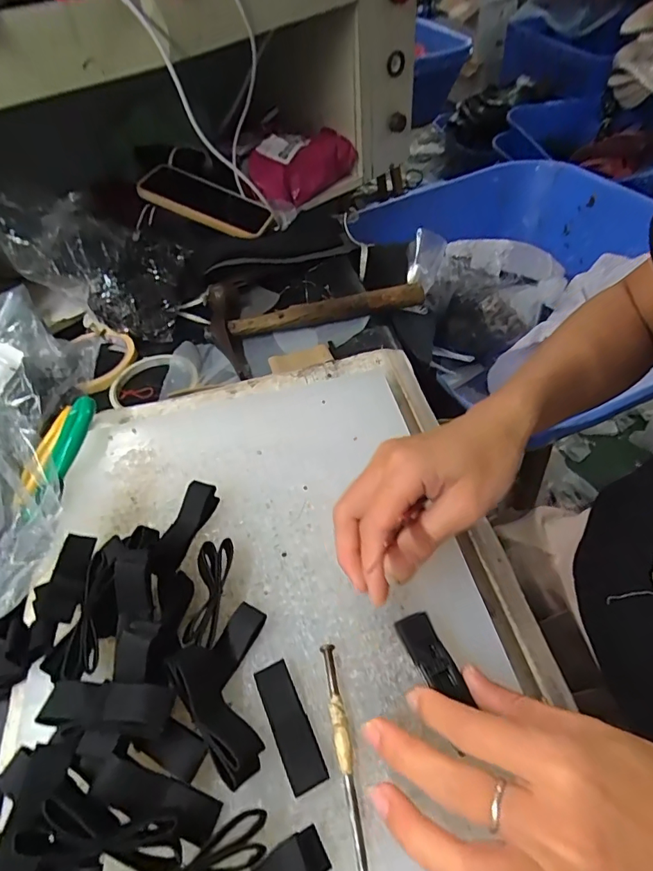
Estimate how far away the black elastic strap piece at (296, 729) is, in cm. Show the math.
Edge pixels: (268, 666), (313, 788)
True size ≈ 6.4 cm
Apparent size = √((313 - 268)² + (788 - 666)²) = 130 px
Focal length ≈ 470 px
Distance = focal length · true size / apparent size = 470 · 6.4 / 130 = 23.1 cm
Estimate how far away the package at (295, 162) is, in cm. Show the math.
Edge pixels: (247, 160), (357, 160)
True size ≈ 15.6 cm
Apparent size = 357 - 247 = 110 px
Distance = focal length · true size / apparent size = 470 · 15.6 / 110 = 66.7 cm
